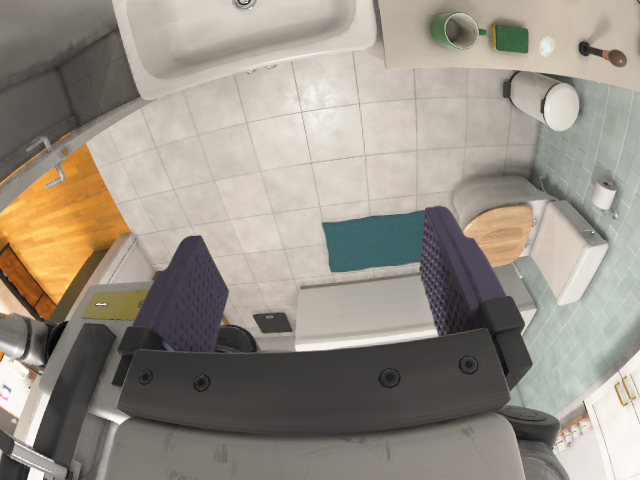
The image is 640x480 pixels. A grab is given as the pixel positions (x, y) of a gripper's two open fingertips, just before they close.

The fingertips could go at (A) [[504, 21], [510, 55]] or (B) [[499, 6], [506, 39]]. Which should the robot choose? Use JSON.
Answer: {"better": "A", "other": "finger_hits_object"}

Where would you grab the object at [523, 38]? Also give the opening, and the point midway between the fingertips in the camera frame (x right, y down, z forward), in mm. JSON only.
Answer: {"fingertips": [[507, 22], [507, 54]], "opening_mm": 84, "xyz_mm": [446, -478, 497]}

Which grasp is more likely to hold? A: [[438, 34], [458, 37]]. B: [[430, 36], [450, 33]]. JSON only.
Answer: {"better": "B", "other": "slips"}

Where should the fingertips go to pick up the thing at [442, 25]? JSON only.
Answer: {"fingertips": [[442, 47], [443, 9]]}

